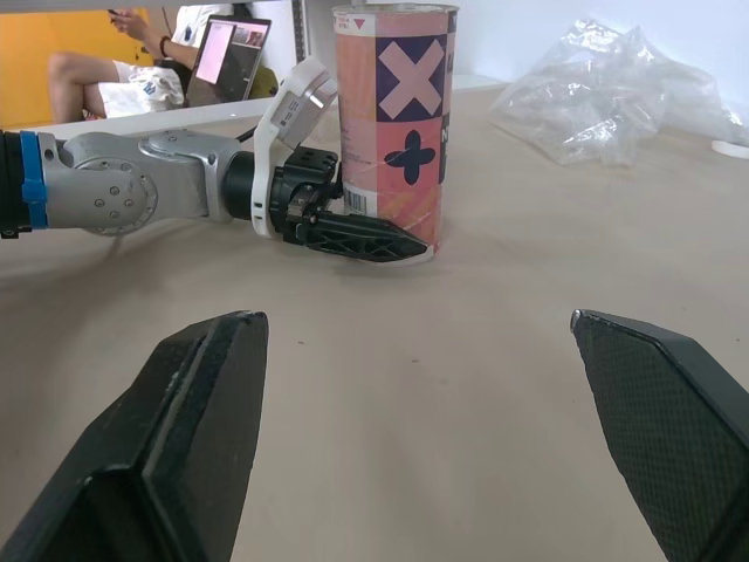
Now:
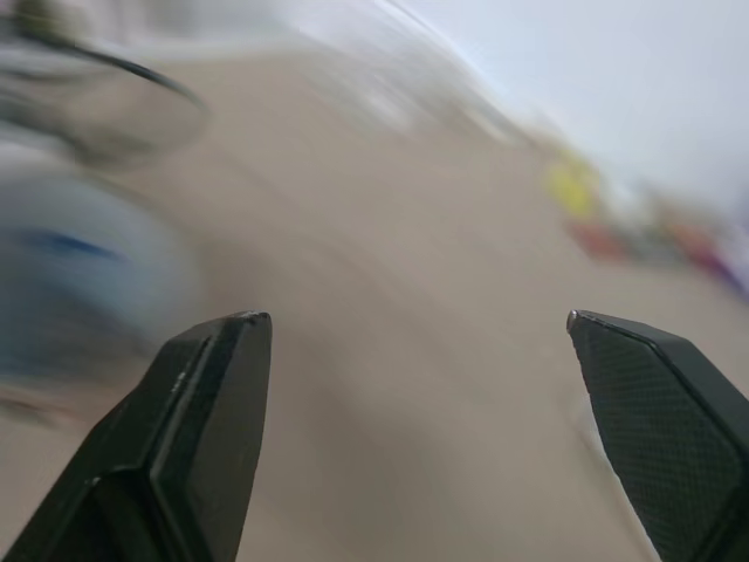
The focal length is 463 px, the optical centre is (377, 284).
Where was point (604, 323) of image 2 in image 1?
on the gripper
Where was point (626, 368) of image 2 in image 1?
on the gripper
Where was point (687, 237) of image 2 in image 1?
out of view
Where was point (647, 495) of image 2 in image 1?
on the gripper
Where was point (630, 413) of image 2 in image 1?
on the gripper
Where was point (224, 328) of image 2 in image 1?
on the gripper
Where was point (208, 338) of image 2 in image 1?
on the gripper
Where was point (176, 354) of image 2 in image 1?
on the gripper
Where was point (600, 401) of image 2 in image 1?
on the gripper
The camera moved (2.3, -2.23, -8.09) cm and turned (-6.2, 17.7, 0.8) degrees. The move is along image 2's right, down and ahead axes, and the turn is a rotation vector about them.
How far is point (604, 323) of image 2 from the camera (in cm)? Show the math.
In image 1: it moves with the camera, so can't triangulate
Depth by eye ~ 8.8 cm
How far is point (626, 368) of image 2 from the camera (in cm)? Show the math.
In image 1: it moves with the camera, so can't triangulate
Depth by eye ~ 8.0 cm
